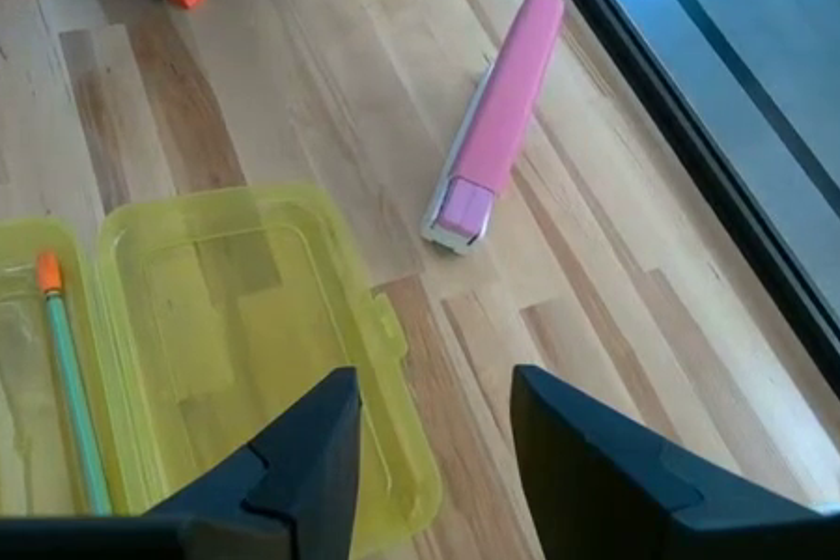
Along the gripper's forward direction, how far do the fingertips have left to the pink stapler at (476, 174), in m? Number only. 0.269
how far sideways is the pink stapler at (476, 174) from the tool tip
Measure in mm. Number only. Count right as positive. 43
